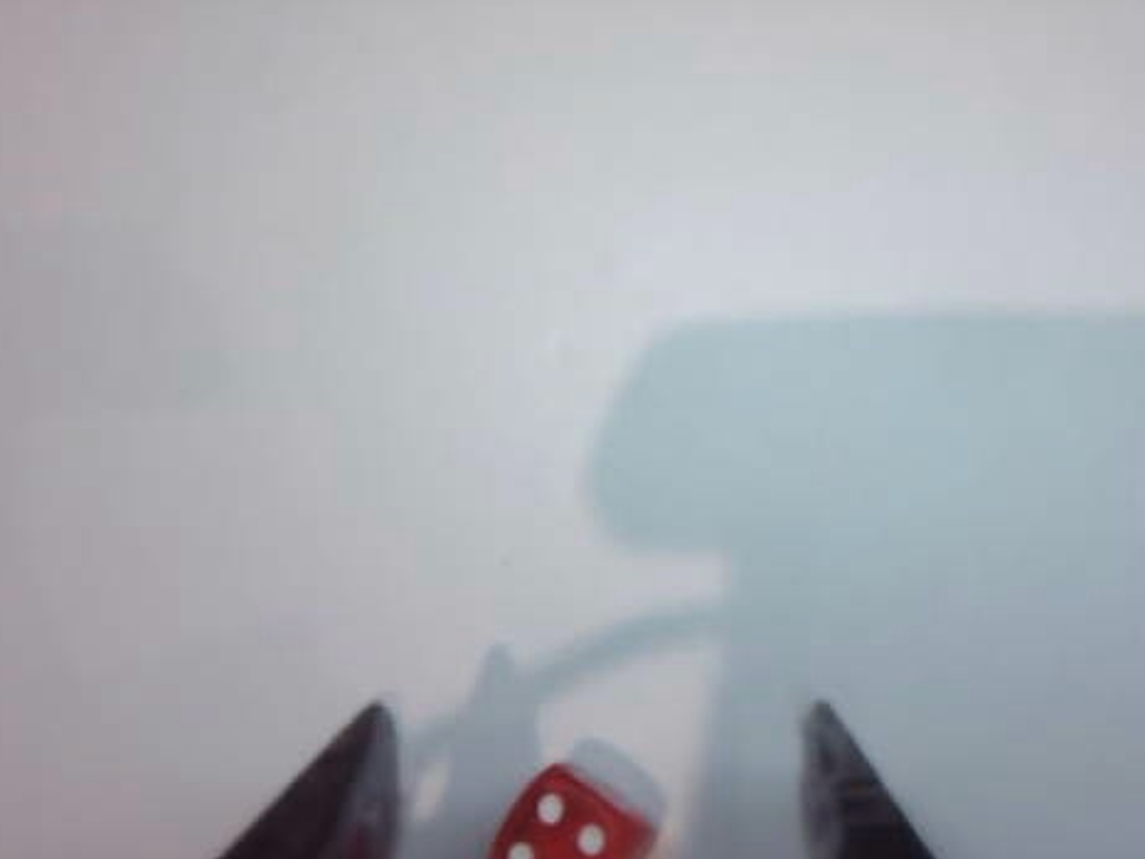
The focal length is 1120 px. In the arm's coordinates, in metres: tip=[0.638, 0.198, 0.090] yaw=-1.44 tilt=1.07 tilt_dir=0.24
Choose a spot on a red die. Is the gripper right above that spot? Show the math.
Red die: pixel (572, 820)
Where the gripper would land: (680, 748)
Gap right in the picture ≈ -0.008 m
Gap up in the picture ≈ -0.007 m
Picture right, in the arm's axes = (cos(yaw), sin(yaw)) = (cos(-1.44), sin(-1.44)) = (0.130, -0.991)
Picture up, in the arm's axes = (-sin(yaw), cos(yaw)) = (0.991, 0.130)
Move = gap right × picture right + gap up × picture up = -0.008 × (0.130, -0.991) + (-0.007) × (0.991, 0.130) = (-0.008, 0.007) m
New position = tip + move = (0.638, 0.198) + (-0.008, 0.007) = (0.630, 0.205) m
Length of the move = √((-0.008)² + 0.007²) = 0.011 m
Lined up (within 0.02 m)? 0.011 < 0.02, so yes
